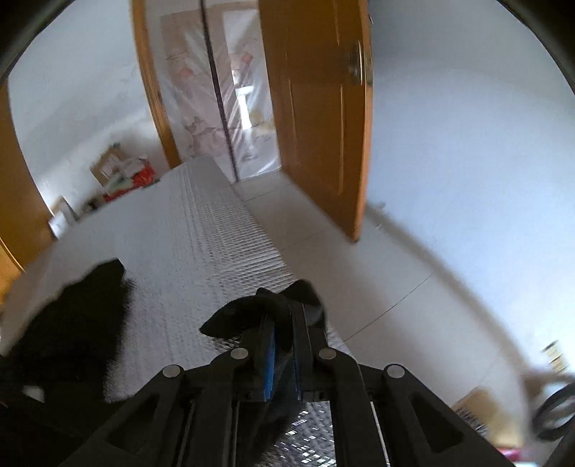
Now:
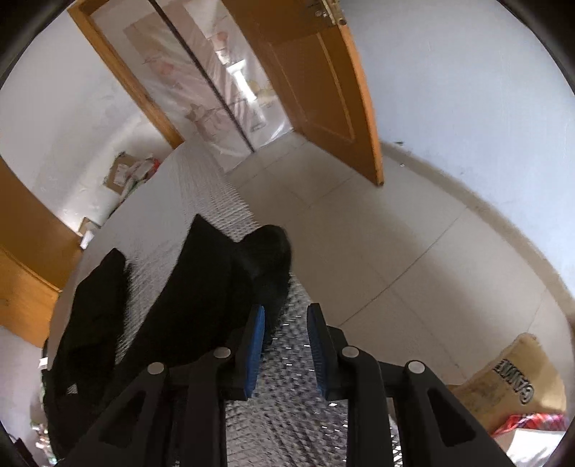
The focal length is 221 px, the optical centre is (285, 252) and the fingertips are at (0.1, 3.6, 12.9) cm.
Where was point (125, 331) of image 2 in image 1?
[122, 354]
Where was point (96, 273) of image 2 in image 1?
[93, 281]
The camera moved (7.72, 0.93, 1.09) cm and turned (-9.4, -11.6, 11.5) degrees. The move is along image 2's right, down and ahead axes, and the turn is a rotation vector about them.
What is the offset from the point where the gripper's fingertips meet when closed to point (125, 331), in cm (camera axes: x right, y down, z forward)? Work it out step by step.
Match in image 1: (122, 354)
Lens distortion: too large to triangulate
Depth by eye ≈ 18.5 cm
Right of the camera ≈ -17.6 cm
Down from the camera ≈ 8.7 cm
From the fingertips = (right, down, depth) - fingertips = (-17.6, 8.7, 18.5) - (0.1, 3.6, 12.9) = (-17.7, 5.1, 5.6) cm
Between the fingers? no
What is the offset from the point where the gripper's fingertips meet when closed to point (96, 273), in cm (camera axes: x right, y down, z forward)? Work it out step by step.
Match in image 1: (93, 281)
Lens distortion: too large to triangulate
Depth by eye ≈ 20.3 cm
Right of the camera ≈ -24.0 cm
Down from the camera ≈ 2.8 cm
From the fingertips = (right, down, depth) - fingertips = (-24.0, 2.8, 20.3) - (0.1, 3.6, 12.9) = (-24.1, -0.8, 7.4) cm
Between the fingers? no
